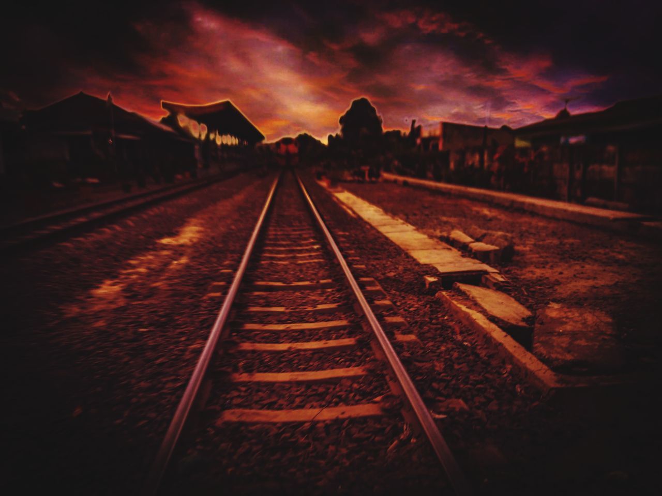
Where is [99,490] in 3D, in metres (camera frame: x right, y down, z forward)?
(-1.03, 1.08, 1.60)

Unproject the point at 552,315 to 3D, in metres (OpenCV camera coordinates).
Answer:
(2.01, 0.62, 3.26)

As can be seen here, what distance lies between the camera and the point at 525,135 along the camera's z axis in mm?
21281

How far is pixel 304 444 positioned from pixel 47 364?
2069 mm

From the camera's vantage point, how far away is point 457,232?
21.9 ft

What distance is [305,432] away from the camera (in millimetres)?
1980

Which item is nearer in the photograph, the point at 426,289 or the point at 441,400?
the point at 441,400

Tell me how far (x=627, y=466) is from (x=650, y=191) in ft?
32.4

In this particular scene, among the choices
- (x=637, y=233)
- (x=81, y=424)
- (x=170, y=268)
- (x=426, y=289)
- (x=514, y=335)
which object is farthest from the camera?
(x=637, y=233)

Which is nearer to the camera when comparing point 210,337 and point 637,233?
point 210,337

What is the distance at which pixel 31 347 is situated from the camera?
286 cm

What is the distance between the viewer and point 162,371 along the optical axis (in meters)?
2.55

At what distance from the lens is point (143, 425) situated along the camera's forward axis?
2008mm

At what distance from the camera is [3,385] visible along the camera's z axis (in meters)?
2.35

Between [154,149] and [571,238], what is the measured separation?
35462 mm

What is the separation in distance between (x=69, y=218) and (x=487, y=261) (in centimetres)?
921

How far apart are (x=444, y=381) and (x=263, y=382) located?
4.03 ft

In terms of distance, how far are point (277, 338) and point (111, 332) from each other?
1.47m

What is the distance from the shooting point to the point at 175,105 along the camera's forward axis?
28016mm

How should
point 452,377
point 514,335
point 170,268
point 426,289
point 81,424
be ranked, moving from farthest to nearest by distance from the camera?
point 170,268 > point 426,289 > point 514,335 > point 452,377 > point 81,424

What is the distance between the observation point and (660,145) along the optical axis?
8.43m

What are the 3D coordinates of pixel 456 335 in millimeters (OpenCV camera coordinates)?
(1107, 766, 3154)

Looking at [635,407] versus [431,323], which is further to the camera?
[431,323]
